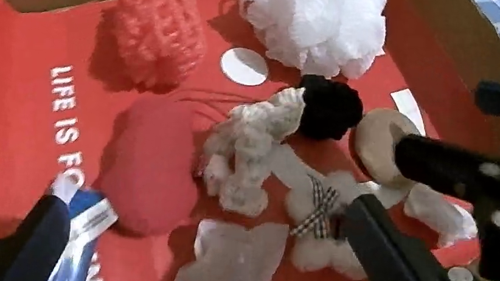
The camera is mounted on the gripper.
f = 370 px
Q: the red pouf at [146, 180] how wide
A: Around 0.042 meters, I'd say.
